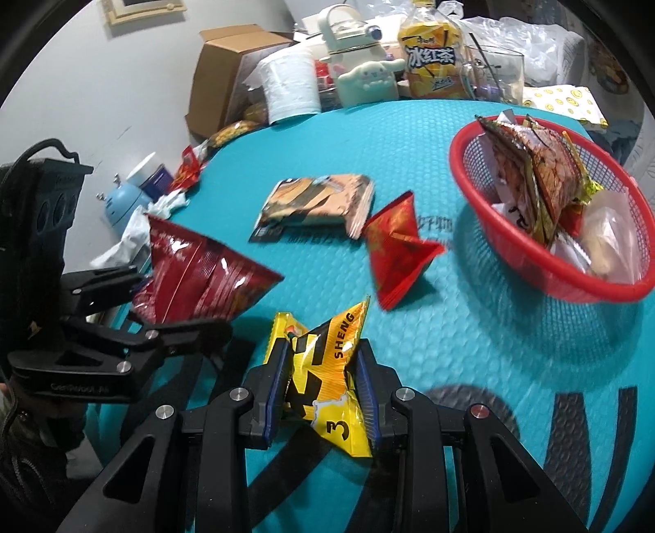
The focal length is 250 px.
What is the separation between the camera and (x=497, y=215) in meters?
0.096

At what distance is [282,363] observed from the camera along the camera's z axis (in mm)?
97

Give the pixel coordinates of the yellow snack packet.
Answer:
(328, 369)

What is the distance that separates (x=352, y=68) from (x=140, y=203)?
15.27 inches

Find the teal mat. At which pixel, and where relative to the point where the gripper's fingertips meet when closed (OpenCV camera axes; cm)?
(409, 135), offset (9.7, -19.8, 10.8)

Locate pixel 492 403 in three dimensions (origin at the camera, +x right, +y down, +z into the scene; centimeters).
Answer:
(9.2, 6.6, 10.1)

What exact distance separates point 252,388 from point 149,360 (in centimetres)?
5.8

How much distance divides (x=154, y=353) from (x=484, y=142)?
0.240 metres

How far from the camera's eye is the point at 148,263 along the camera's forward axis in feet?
0.926

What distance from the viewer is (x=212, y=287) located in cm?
13.6

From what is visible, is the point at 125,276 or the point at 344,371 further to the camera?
the point at 125,276

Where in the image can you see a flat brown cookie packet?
[315,201]

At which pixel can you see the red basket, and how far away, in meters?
(463, 164), 0.124 meters

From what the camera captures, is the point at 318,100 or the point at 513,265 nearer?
the point at 513,265

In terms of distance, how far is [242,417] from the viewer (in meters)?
0.070

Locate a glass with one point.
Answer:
(495,74)

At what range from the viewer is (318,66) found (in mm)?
307

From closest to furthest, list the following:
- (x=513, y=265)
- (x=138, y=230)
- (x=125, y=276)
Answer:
(x=513, y=265)
(x=125, y=276)
(x=138, y=230)

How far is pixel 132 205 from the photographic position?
0.316 meters

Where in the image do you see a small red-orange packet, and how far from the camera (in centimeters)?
(397, 250), 14.0 centimeters

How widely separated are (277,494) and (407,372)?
4.29 inches

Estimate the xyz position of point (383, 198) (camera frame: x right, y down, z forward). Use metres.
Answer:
(0.053, -0.071, 0.208)

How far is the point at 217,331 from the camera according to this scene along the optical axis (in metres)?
0.133
